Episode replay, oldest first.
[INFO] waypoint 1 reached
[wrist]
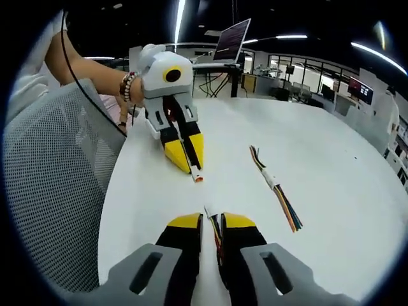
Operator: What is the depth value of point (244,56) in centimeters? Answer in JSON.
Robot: {"answer_cm": 451.0}
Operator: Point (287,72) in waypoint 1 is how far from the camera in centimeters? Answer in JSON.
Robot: {"answer_cm": 316.8}
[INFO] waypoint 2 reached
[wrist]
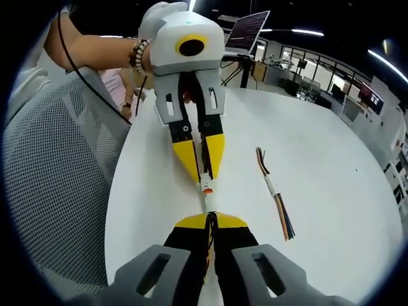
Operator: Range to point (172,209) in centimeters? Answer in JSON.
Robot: {"answer_cm": 14.4}
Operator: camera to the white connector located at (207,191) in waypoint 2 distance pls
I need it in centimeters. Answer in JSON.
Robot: {"answer_cm": 14.6}
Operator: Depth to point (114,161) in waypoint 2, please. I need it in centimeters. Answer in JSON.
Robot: {"answer_cm": 19.9}
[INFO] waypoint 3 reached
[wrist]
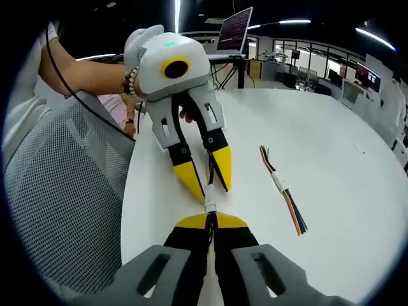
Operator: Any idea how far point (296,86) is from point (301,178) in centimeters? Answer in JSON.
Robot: {"answer_cm": 477.4}
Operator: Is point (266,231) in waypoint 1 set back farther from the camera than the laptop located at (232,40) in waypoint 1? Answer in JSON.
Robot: {"answer": false}
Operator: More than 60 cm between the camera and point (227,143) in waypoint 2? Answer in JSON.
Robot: {"answer": false}
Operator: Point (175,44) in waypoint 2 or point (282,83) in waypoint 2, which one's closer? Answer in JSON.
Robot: {"answer": "point (175,44) in waypoint 2"}
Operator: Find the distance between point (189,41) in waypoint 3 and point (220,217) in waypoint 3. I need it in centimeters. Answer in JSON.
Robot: {"answer_cm": 15.5}
